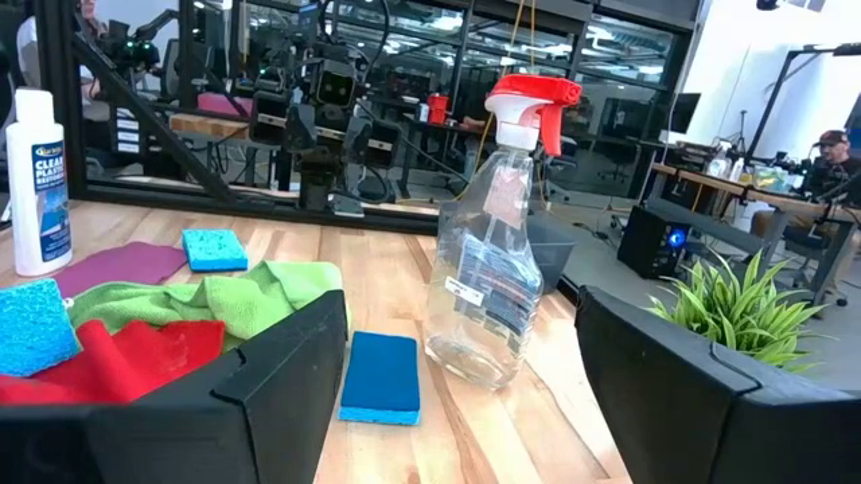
claw alignment to the sponge near (36, 336)	29.3 centimeters left and 12.0 centimeters down
the sponge near (36, 336) forward separation from the fingertips along the gripper's pointing direction	17.1 centimeters
the green cloth near (252, 300) horizontal offset from tool tip	16.0 centimeters left
